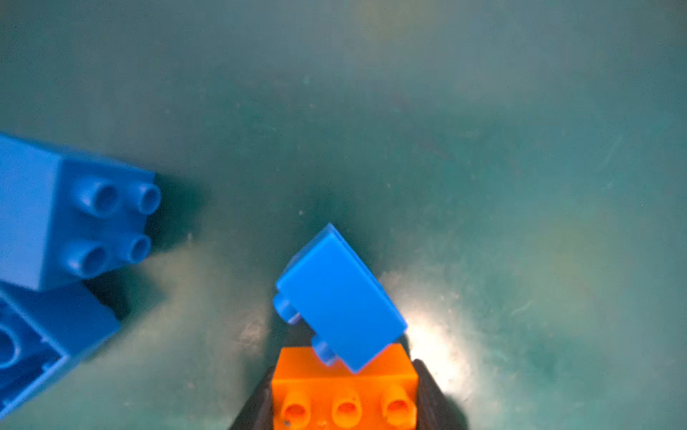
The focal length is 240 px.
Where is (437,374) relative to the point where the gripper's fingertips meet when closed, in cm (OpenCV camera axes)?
(4.3, 0.6, 0.9)

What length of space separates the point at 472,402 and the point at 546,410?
0.118ft

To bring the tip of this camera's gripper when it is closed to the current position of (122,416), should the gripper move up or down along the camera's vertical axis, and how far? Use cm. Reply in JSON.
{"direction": "down", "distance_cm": 1.9}

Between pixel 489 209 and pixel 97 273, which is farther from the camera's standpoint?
pixel 489 209

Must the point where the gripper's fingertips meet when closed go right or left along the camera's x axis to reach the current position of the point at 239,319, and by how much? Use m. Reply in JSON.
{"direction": "left", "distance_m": 0.038}

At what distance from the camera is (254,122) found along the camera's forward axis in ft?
0.28

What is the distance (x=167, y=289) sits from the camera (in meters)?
0.09

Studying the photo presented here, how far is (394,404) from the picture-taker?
3.03 inches

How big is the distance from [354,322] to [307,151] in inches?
2.28

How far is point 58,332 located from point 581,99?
0.627 feet

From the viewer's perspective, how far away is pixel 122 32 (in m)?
0.08

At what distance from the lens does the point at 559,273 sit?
0.10 m

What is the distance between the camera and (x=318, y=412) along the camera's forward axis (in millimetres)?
77

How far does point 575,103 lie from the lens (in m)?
0.09

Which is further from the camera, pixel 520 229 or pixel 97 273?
pixel 520 229

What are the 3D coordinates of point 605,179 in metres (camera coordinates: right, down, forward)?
(0.106, -0.020, 0.096)

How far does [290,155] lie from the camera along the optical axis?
88mm

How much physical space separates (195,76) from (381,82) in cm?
6.5

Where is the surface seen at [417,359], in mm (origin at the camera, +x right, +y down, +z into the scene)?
(31, 48, 97)

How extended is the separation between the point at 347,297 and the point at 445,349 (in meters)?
0.06

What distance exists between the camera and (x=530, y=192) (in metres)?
0.10

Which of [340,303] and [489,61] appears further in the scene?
[489,61]

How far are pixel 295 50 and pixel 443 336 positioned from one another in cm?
11.7

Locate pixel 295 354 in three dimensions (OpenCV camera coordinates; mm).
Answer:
(-16, 42, 90)

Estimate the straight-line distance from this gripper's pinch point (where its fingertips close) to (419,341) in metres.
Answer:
0.04
